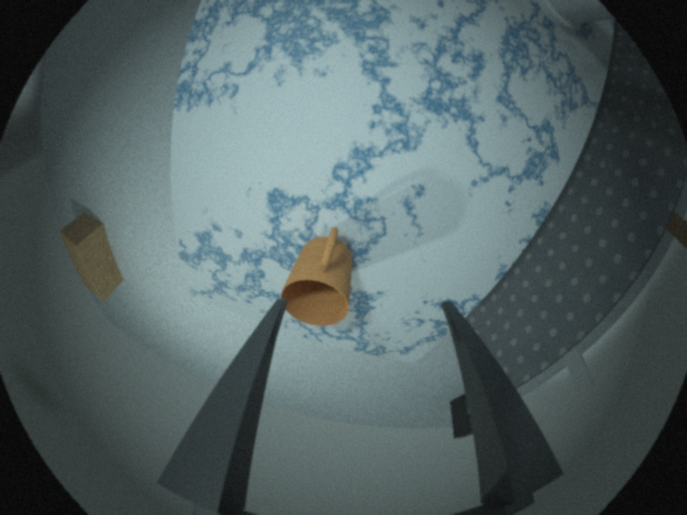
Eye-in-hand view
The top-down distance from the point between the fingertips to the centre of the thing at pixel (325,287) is 5.1 in.
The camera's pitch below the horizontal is 54°.
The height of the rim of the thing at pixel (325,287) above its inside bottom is 3.7 in.
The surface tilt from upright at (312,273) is 0°.
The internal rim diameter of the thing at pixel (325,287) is 3.5 in.
